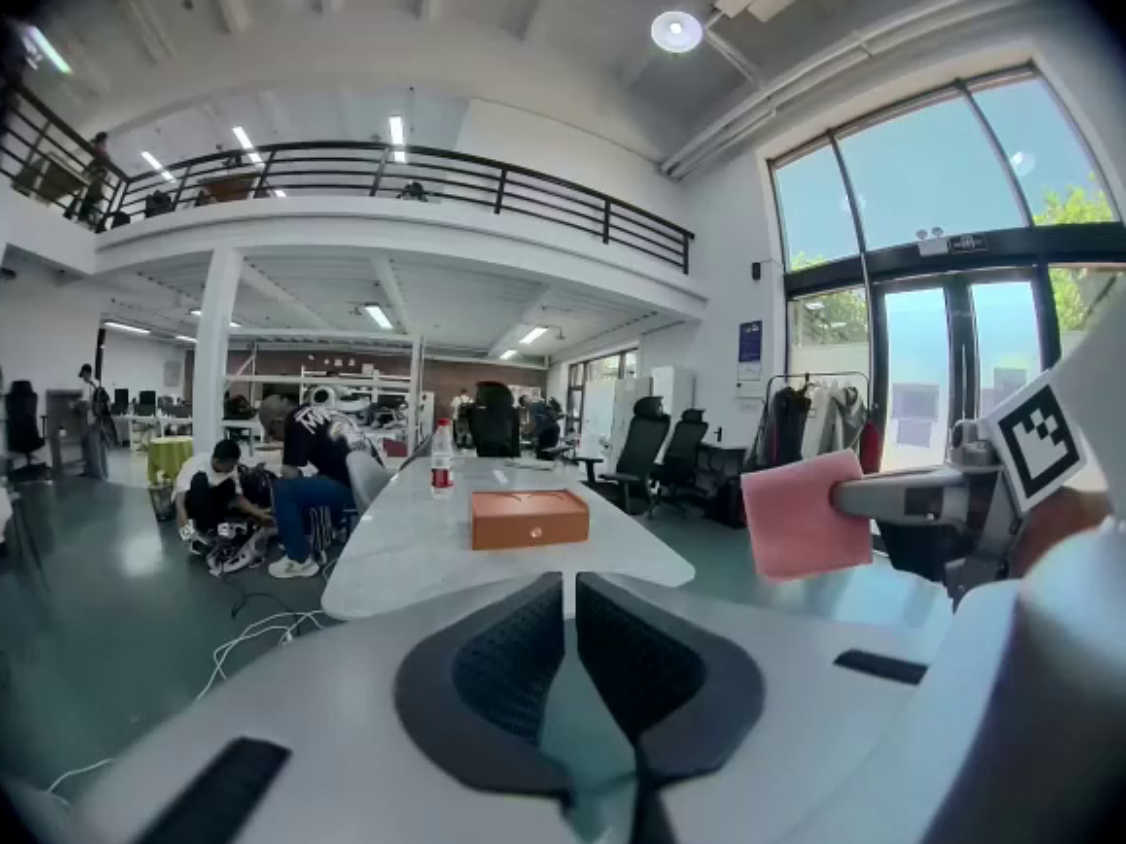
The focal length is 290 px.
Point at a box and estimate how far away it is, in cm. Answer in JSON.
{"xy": [529, 518], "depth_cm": 55.6}
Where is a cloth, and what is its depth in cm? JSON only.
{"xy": [806, 514], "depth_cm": 21.1}
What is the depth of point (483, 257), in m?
2.452
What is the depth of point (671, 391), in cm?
350.1
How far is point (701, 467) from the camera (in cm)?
317.5
